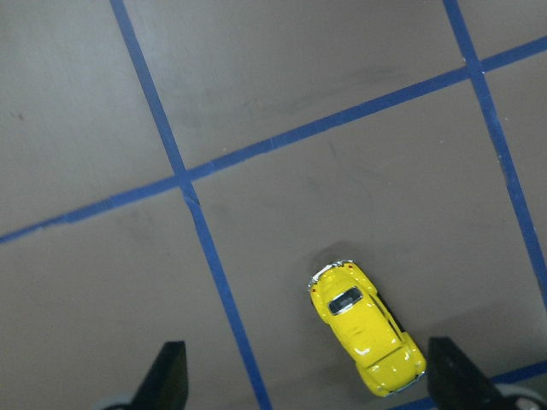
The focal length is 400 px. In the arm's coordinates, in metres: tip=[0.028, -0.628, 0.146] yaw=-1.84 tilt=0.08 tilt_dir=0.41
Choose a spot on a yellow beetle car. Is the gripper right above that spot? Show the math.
Yellow beetle car: at (390, 362)
Where the gripper would land: (301, 271)
Error right in the picture ≈ 0.062 m
Error up in the picture ≈ -0.061 m
Picture right, in the arm's axes = (cos(yaw), sin(yaw)) = (cos(-1.84), sin(-1.84)) = (-0.266, -0.964)
Picture up, in the arm's axes = (-sin(yaw), cos(yaw)) = (0.964, -0.266)
Move = error right * picture right + error up * picture up = 0.062 * (-0.266, -0.964) + (-0.061) * (0.964, -0.266) = (-0.075, -0.044) m
Goal = tip + move = (0.028, -0.628) + (-0.075, -0.044) = (-0.047, -0.672) m
Length of the move = sqrt((-0.075)^2 + (-0.044)^2) = 0.087 m
Lined up (within 0.02 m)? 0.087 >= 0.02, so no
